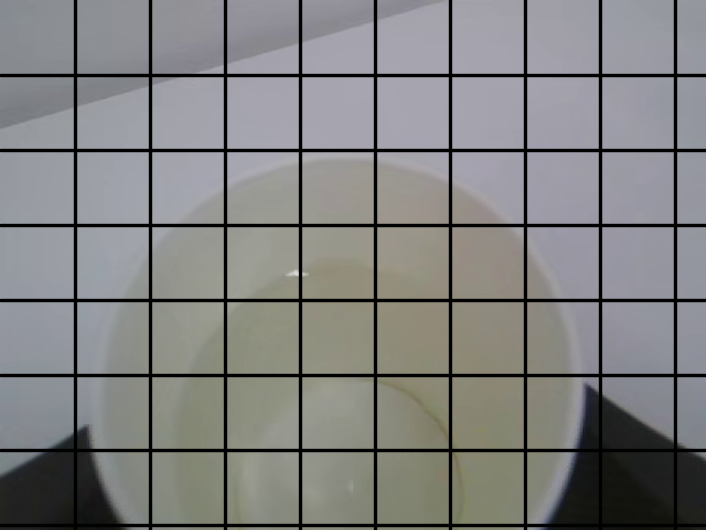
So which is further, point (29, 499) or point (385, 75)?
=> My answer is point (385, 75).
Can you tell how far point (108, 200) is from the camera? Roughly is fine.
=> 0.23 metres, roughly.
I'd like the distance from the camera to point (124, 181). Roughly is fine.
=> 0.24 metres, roughly.
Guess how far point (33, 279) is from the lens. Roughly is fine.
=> I'd estimate 0.20 metres.
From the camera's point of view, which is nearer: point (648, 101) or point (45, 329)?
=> point (45, 329)
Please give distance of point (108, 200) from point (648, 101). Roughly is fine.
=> 0.27 metres
